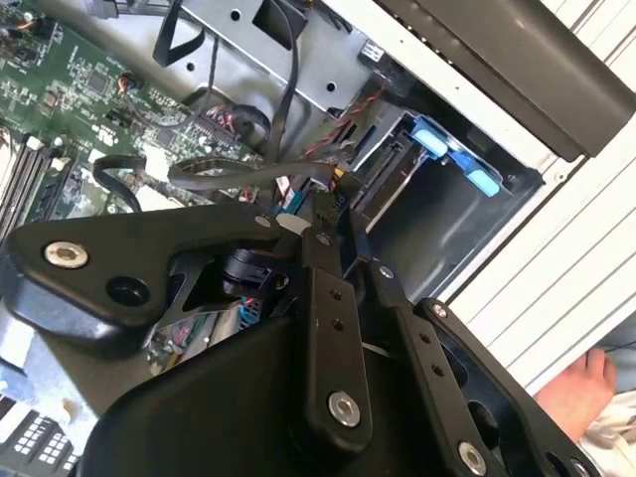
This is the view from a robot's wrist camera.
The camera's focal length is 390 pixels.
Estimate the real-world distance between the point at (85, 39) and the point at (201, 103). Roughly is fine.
around 9 centimeters
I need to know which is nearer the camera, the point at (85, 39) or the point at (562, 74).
the point at (562, 74)
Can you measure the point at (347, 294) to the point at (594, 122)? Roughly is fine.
around 14 centimeters
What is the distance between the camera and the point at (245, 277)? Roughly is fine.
around 11 centimeters
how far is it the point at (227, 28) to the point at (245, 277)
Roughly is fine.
around 16 centimeters
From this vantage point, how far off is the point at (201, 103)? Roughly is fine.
around 30 centimeters
